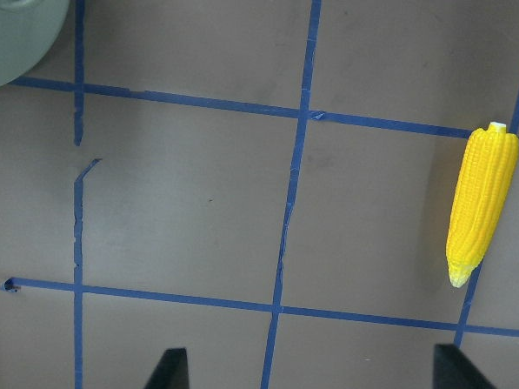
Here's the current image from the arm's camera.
**what move, relative to the hand itself, reaches the bright yellow tapered corn cob near <482, 210>
Give it in m.**
0.203 m right, 0.030 m up and 0.274 m forward

